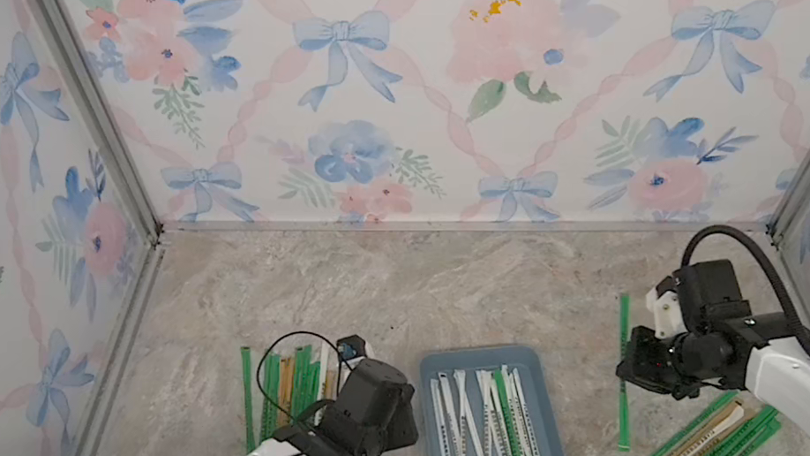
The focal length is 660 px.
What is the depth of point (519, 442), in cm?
95.5
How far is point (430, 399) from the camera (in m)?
1.005
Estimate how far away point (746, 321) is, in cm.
65.7
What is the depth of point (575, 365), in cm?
105.2
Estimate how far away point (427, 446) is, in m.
0.958
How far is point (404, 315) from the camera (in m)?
1.110
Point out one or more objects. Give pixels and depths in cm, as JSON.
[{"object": "green wrapped straw in tray", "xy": [499, 380], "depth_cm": 102.0}]
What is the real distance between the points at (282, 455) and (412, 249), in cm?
64.4
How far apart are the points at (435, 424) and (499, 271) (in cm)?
32.9
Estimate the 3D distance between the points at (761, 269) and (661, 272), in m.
0.525
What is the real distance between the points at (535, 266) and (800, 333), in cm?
60.0
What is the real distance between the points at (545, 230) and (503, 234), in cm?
8.5
